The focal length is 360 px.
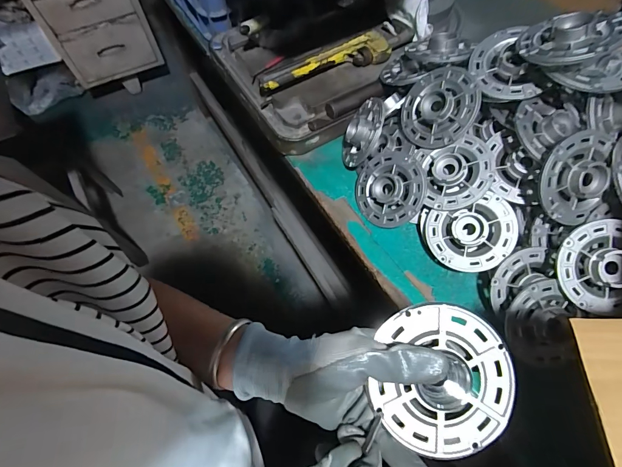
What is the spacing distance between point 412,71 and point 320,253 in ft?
2.009

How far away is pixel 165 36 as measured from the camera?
74.50 inches

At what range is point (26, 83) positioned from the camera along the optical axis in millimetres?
1626

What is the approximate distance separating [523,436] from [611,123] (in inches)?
15.86

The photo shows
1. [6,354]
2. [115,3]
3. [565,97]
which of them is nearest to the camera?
[6,354]

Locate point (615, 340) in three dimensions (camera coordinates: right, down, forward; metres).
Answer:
(0.230, 0.080, 0.269)

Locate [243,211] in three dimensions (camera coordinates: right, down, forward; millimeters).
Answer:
(-264, -87, 1392)

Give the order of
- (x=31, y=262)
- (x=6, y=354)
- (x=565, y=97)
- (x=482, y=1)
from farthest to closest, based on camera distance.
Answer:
1. (x=482, y=1)
2. (x=565, y=97)
3. (x=31, y=262)
4. (x=6, y=354)

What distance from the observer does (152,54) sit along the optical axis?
1503 millimetres

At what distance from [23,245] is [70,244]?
0.066ft

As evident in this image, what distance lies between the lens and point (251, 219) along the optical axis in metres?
1.361

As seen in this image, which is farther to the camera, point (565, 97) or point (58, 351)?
point (565, 97)

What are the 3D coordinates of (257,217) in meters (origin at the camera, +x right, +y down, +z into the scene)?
(-0.203, -0.062, 1.363)

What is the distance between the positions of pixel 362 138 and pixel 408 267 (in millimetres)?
212

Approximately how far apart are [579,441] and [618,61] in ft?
1.485

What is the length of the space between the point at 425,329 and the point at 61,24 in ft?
5.446

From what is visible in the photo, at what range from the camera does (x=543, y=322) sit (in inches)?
16.93

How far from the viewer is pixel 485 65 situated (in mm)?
486

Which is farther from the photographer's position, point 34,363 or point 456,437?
point 456,437

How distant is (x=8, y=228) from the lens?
0.569ft

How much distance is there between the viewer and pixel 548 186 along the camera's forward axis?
424 mm

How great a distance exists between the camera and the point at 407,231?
0.544 m

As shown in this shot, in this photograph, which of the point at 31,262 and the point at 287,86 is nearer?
the point at 31,262
